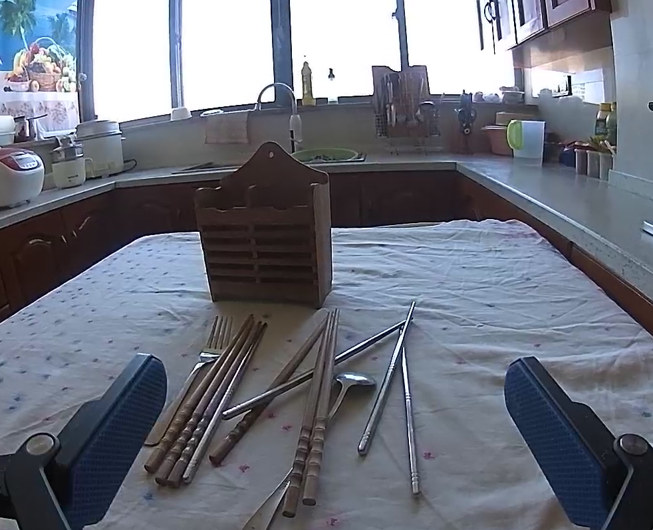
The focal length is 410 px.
Out of the metal fork at (x=209, y=354) and point (x=99, y=58), the one further from the camera is point (x=99, y=58).
Out of the slatted wooden utensil holder at (x=268, y=242) and the metal spoon at (x=355, y=380), the one further from the camera is the slatted wooden utensil holder.
Out of point (x=642, y=411) and point (x=28, y=198), the one further from the camera is point (x=28, y=198).
Out of point (x=617, y=459) and point (x=640, y=367), the one further from the camera is point (x=640, y=367).
Out of point (x=211, y=353) and point (x=288, y=276), the one further from the camera is point (x=288, y=276).
Straight-line distance, the metal spoon at (x=355, y=380) to the metal fork at (x=209, y=354): 6 inches.
